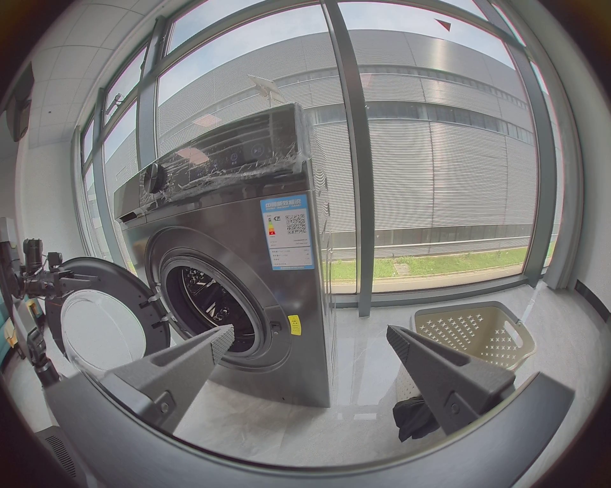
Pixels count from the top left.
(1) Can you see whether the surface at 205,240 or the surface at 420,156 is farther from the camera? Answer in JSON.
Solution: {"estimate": "surface at 420,156"}
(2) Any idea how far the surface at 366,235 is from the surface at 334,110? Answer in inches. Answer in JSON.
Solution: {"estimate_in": 25.2}
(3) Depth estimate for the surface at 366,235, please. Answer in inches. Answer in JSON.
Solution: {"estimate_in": 28.6}
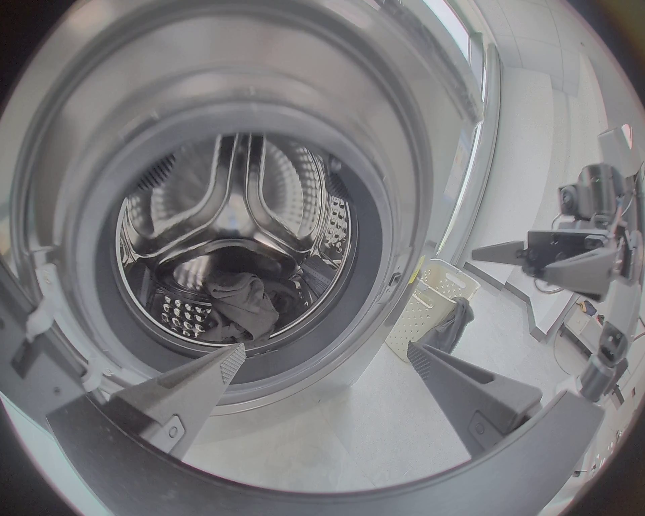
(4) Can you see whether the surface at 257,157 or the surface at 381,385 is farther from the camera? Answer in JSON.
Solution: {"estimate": "surface at 381,385"}
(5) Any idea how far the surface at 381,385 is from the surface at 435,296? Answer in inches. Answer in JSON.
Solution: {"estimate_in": 15.0}
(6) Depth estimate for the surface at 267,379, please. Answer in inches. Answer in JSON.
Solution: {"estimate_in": 9.0}
